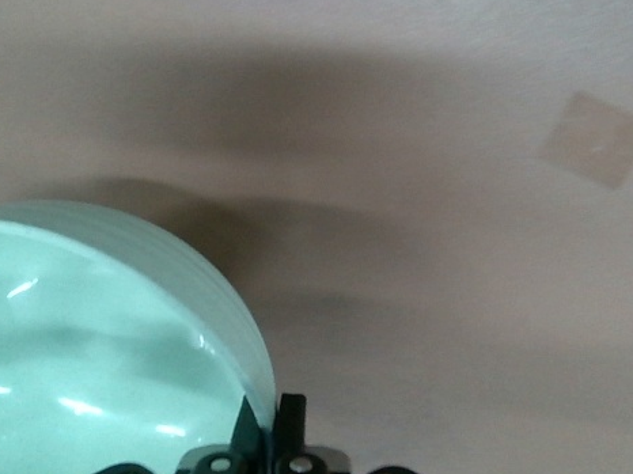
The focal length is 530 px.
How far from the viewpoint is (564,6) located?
0.156 meters

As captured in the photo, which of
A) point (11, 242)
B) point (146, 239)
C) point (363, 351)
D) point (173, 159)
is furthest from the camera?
point (363, 351)

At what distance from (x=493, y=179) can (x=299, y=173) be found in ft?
0.219

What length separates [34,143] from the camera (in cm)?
19.2

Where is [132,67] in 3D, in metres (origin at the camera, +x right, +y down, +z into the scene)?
(-0.063, -0.058, 0.178)

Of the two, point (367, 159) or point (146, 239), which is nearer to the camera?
point (146, 239)

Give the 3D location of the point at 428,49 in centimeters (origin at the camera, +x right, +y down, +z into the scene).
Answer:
(3.5, -5.9, 16.6)

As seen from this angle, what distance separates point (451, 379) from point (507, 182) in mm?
84

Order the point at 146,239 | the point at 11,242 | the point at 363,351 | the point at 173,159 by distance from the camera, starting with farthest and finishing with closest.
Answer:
the point at 363,351
the point at 173,159
the point at 11,242
the point at 146,239

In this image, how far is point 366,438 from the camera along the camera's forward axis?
0.230 metres

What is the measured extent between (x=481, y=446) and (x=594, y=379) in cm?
5.4

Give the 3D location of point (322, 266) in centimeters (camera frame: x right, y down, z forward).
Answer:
(0.2, 1.1, 20.0)

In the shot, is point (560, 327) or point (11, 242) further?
point (560, 327)

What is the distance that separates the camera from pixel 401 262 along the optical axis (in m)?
0.195

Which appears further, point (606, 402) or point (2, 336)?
point (606, 402)

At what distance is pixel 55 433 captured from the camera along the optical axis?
0.628 feet

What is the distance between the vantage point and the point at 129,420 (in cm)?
19.7

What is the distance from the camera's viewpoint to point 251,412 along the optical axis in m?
0.143

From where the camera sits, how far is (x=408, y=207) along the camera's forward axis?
0.612 feet

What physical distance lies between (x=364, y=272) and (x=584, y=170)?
83 millimetres

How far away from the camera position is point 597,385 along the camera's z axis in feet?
0.676

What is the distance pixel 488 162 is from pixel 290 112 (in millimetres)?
69

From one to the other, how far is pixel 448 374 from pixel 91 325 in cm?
13.8
